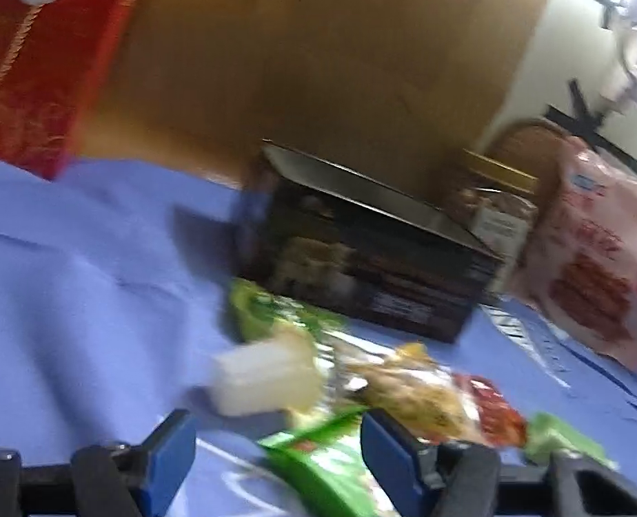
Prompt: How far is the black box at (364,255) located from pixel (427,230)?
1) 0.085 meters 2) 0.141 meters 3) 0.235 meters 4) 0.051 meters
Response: 4

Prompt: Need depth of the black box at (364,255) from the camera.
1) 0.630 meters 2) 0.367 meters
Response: 2

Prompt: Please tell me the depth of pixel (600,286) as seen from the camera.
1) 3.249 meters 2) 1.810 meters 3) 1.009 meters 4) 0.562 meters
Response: 4

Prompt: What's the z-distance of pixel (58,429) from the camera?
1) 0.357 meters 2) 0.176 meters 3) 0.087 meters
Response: 2

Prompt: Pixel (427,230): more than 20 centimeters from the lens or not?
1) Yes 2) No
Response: 1

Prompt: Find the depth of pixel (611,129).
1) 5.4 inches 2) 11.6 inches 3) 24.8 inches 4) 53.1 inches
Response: 3

